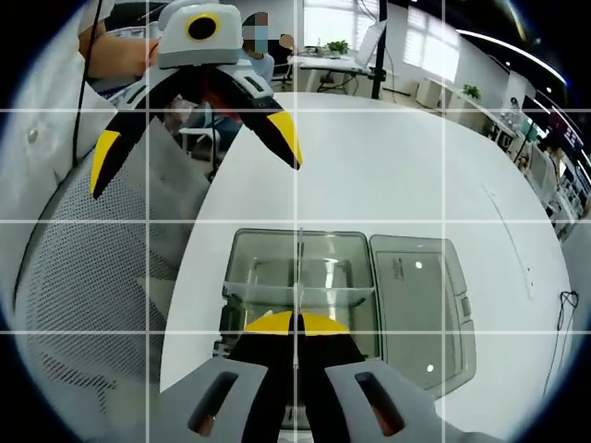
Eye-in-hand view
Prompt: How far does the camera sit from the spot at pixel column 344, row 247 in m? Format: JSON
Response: {"estimate_m": 0.18}

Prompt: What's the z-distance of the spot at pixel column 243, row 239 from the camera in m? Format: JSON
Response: {"estimate_m": 0.17}

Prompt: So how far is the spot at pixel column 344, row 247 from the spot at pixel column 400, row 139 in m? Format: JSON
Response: {"estimate_m": 0.35}

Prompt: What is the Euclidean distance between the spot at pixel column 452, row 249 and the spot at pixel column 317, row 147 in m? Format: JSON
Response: {"estimate_m": 0.27}

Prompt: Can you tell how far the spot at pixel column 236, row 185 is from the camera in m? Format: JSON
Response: {"estimate_m": 0.27}

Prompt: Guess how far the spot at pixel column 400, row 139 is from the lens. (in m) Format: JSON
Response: {"estimate_m": 0.37}

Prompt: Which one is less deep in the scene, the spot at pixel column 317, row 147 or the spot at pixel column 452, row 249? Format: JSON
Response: {"estimate": "spot at pixel column 452, row 249"}

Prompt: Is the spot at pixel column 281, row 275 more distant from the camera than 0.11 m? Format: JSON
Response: {"estimate": true}

